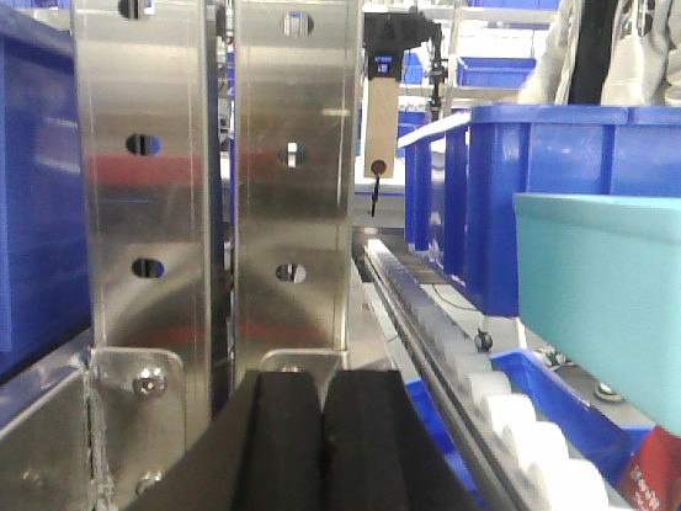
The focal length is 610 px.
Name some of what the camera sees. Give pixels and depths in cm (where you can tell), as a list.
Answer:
- white roller track [510,430]: 32.4 cm
- steel shelf post [216,177]
- aqua bin [547,190]
- grey hoodie [633,31]

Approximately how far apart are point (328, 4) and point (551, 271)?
285 mm

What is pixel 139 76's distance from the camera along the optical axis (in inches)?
8.84

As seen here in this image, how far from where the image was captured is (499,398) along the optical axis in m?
0.348

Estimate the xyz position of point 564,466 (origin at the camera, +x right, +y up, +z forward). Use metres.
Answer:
(0.104, -0.098, 0.293)

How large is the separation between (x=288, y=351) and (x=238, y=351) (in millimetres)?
22

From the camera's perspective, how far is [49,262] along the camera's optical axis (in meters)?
0.283

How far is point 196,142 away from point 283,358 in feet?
0.327

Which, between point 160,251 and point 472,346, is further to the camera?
point 472,346

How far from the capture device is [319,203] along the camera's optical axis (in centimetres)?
24.3

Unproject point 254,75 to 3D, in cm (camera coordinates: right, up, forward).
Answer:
(-3.3, 6.8, 22.6)

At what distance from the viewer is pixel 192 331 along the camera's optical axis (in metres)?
0.248

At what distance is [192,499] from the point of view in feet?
0.251

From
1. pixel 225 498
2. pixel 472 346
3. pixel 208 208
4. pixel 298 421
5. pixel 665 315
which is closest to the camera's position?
pixel 225 498

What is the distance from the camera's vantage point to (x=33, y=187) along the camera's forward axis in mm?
268

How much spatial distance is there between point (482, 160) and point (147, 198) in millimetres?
339

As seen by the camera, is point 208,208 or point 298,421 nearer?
point 298,421

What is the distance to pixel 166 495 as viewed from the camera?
0.078 m
